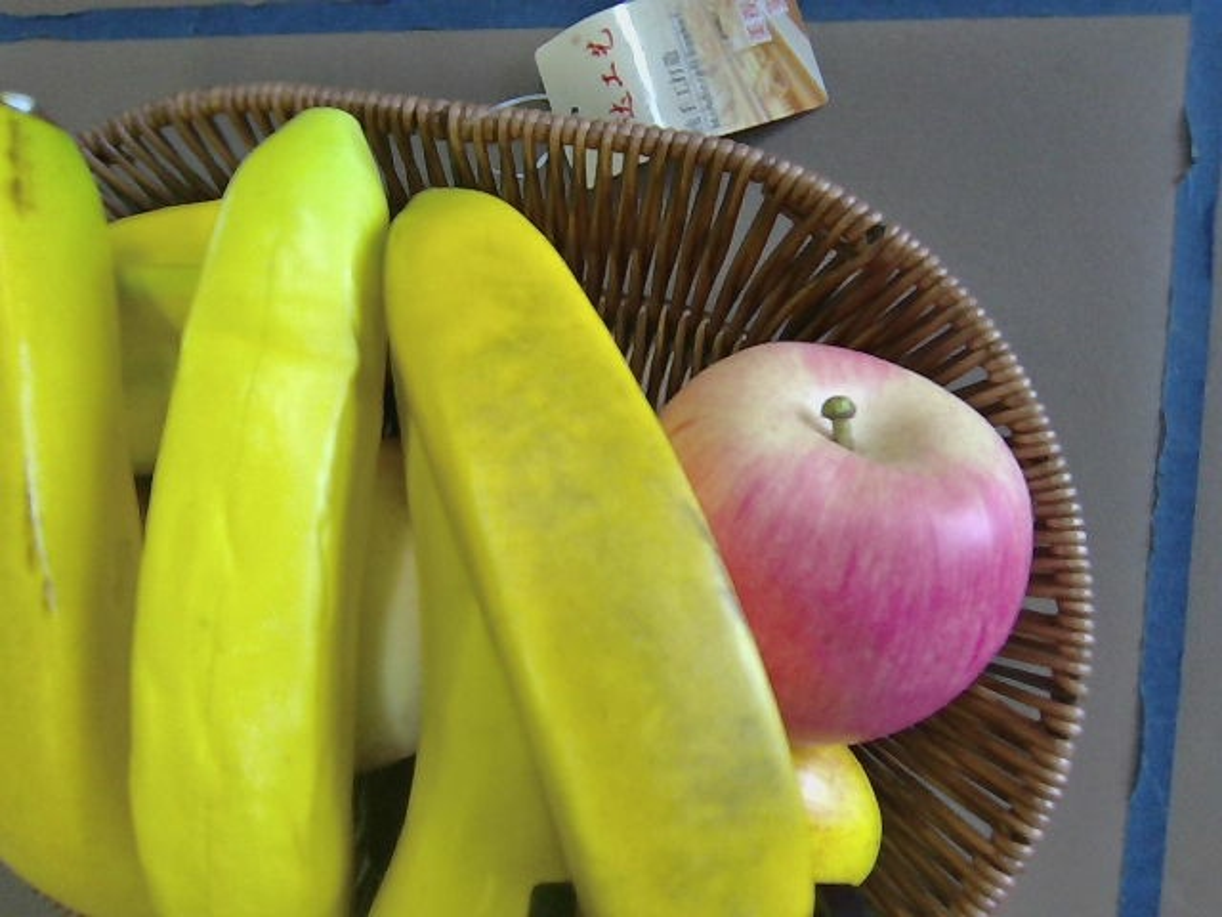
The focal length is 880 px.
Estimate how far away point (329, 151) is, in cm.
17.3
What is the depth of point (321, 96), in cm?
21.5
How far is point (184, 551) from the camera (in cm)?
15.0
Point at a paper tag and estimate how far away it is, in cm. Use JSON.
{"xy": [684, 62], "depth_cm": 23.7}
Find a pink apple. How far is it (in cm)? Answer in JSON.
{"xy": [848, 547], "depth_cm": 15.3}
